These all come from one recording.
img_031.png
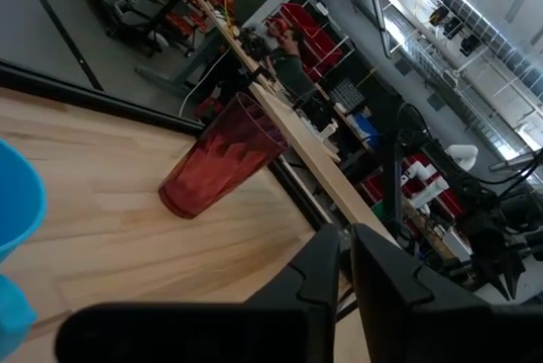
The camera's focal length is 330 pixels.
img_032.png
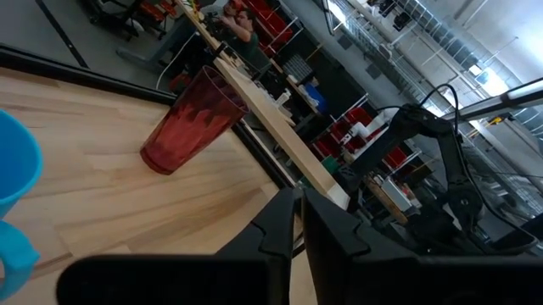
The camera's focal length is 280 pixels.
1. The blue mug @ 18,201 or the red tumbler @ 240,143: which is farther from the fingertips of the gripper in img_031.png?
The red tumbler
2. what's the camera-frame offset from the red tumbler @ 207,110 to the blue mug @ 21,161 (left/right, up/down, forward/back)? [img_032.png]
Left 7.0 cm, then down 6.5 cm, then back 20.0 cm
